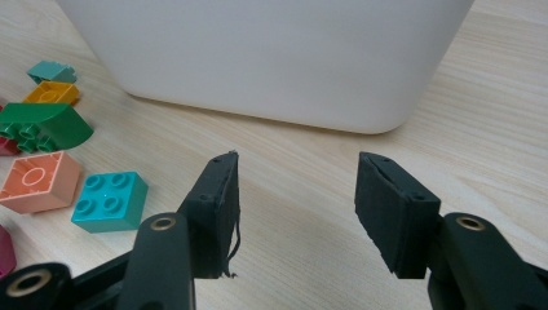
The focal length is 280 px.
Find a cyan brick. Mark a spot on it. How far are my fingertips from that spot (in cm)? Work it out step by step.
Where the fingertips would meet: at (295, 171), depth ~ 11.2 cm
Cyan brick: at (110, 200), depth ~ 16.3 cm
Ahead = object depth - fingertip depth = 16.3 - 11.2 = 5.1 cm
Right of the fingertips ~ -10.4 cm
Down from the fingertips ~ 2.0 cm
Total distance = sqrt(ahead**2 + right**2 + down**2) = sqrt(5.1**2 + (-10.4)**2 + 2.0**2) = 11.8 cm
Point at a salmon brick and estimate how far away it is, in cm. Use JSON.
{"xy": [38, 182], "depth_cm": 17.2}
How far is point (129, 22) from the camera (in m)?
0.166
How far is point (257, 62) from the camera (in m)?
0.164
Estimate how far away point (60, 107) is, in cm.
19.8
